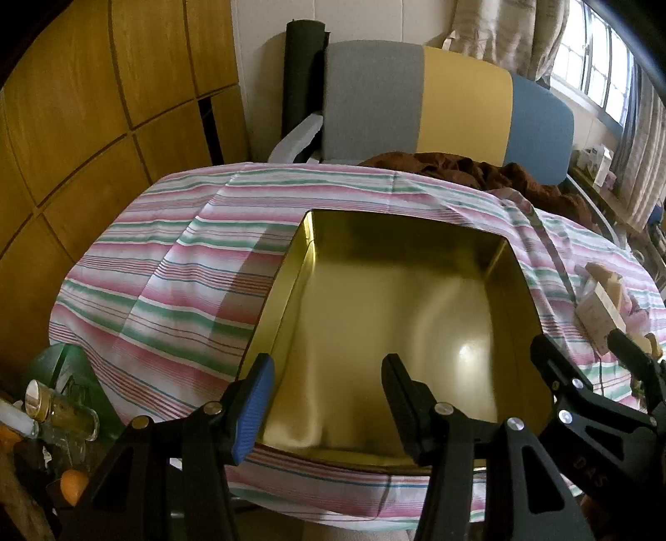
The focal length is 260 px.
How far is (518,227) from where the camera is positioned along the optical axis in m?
0.376

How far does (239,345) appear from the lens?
0.254m

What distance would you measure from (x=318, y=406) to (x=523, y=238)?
440 millimetres

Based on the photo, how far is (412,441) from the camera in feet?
0.226

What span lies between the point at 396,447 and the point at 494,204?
18.69 inches

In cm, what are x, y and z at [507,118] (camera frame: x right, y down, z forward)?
(70.0, -66.7, 63.0)

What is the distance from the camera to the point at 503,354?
0.754 feet

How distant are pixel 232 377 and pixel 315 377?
82mm

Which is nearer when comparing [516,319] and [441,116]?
[516,319]

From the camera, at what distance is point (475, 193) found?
0.436 meters

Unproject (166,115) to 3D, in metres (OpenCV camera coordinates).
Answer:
(-0.553, -0.607, 0.596)

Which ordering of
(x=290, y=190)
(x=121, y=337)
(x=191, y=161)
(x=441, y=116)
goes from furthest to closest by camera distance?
1. (x=191, y=161)
2. (x=441, y=116)
3. (x=290, y=190)
4. (x=121, y=337)

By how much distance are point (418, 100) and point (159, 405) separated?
109.3 cm

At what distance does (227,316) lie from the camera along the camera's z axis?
27.6cm

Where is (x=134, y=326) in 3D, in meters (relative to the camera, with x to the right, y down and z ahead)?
(-0.253, 0.046, 0.264)

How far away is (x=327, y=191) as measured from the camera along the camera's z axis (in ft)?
1.401

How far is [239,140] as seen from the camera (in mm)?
1118

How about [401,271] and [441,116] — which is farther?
[441,116]

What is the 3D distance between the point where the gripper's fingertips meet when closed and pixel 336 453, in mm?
120

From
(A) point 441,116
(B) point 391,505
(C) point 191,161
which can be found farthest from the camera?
(C) point 191,161

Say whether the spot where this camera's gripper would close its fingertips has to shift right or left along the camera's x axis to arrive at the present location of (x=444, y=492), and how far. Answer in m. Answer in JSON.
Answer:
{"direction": "right", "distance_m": 0.028}

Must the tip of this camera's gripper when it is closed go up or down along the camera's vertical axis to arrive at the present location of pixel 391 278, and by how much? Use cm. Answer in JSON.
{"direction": "up", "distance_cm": 5.0}

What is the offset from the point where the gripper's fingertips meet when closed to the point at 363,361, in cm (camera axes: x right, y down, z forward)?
(3.6, 3.5, 11.0)

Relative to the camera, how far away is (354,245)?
0.336 metres

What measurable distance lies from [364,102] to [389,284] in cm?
84.5

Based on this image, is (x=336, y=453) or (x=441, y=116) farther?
(x=441, y=116)

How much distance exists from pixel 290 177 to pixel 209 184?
18.4 centimetres
